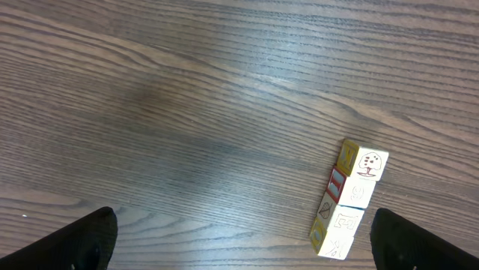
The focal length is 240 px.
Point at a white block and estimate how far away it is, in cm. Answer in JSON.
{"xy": [340, 217], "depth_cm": 23.6}
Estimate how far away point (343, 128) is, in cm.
24.5
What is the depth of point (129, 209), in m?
0.250
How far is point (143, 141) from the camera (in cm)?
23.3
